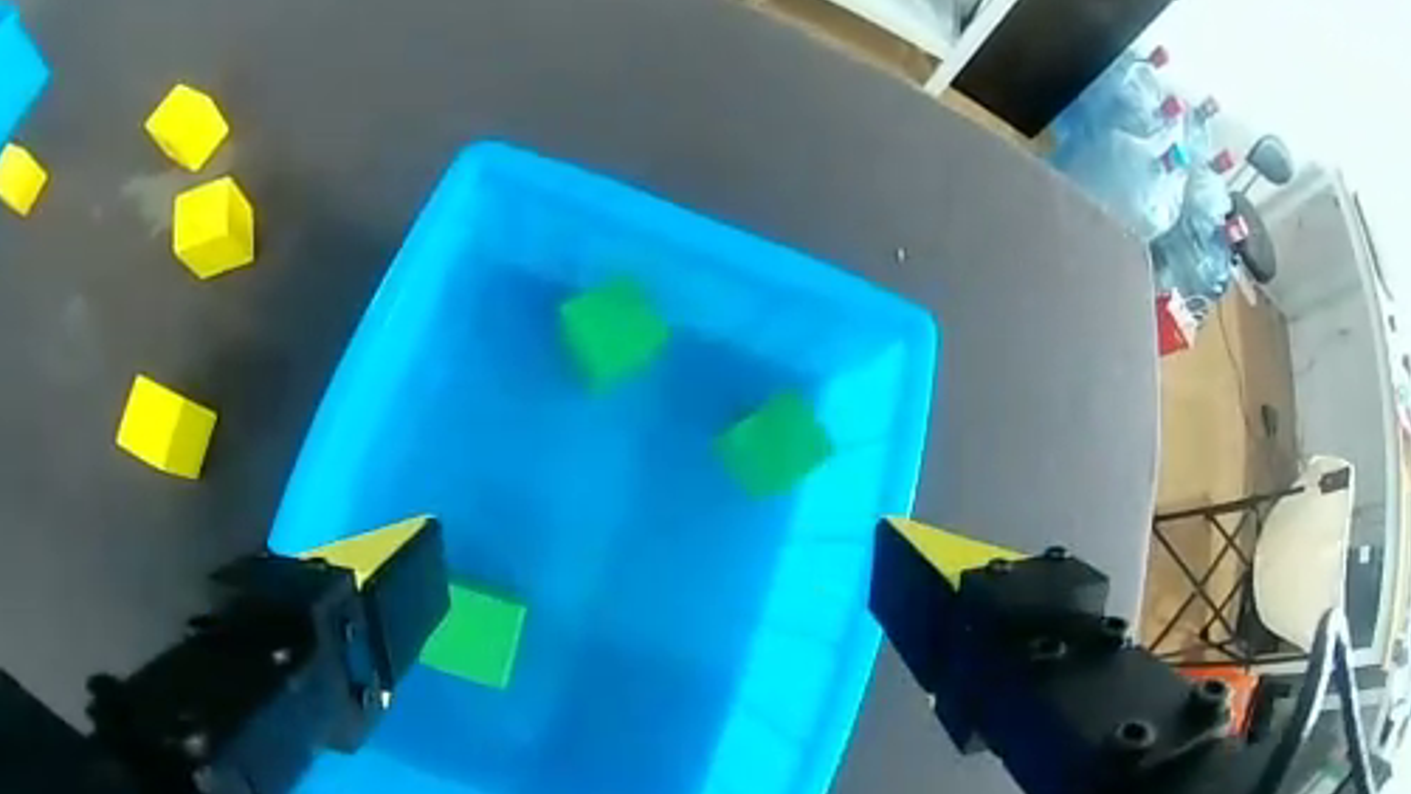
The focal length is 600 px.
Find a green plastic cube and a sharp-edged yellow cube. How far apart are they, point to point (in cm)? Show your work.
Green plastic cube: at (615, 330), depth ≈ 20.5 cm
Sharp-edged yellow cube: at (190, 128), depth ≈ 20.7 cm
Gap across the image ≈ 24.1 cm
Depth gap = 20.7 − 20.5 = 0.2 cm
Distance = √(gap across the image² + depth gap²) = √(24.1² + 0.2²) = 24.1 cm
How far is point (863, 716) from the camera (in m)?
0.201
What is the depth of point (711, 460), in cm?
22.5
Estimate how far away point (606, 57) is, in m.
0.294
